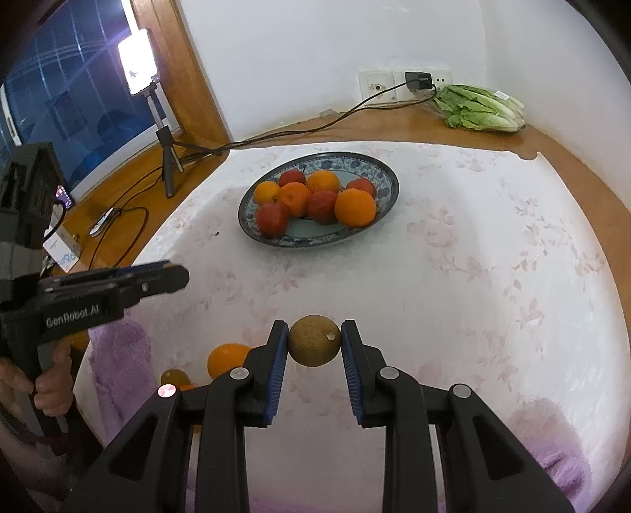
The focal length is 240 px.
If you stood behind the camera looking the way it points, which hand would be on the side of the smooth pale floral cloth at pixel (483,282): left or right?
right
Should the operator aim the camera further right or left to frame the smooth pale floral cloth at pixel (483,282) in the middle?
right
